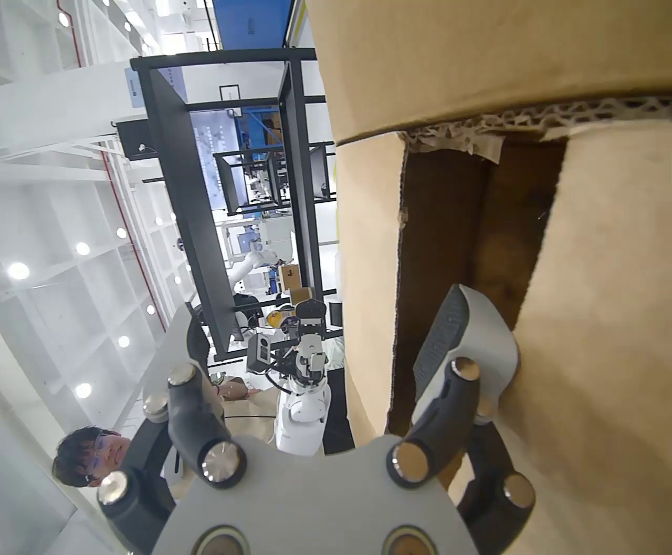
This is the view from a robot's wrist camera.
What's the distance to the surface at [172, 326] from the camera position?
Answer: 98 mm
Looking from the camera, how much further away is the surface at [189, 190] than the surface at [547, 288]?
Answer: 597 mm
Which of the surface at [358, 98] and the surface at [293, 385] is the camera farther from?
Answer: the surface at [293, 385]
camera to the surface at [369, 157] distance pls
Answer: 142 mm
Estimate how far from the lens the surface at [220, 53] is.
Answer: 478 mm
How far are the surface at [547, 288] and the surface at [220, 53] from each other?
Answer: 676 mm
